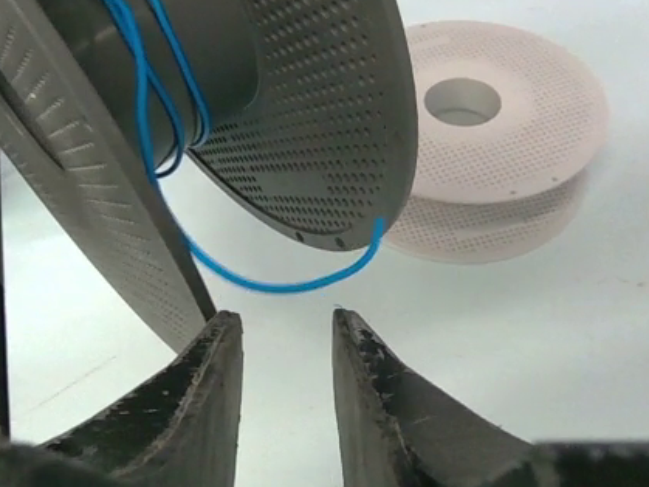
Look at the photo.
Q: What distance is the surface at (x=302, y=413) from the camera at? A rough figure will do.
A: 413 millimeters
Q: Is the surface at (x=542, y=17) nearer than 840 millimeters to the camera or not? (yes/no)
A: Yes
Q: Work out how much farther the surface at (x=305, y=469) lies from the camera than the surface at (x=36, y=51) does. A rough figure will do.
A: 266 millimeters
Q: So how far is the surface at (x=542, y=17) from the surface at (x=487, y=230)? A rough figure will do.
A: 287 millimeters
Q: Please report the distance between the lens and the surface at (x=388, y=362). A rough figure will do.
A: 110 millimeters
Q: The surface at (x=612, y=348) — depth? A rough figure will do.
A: 432 millimeters
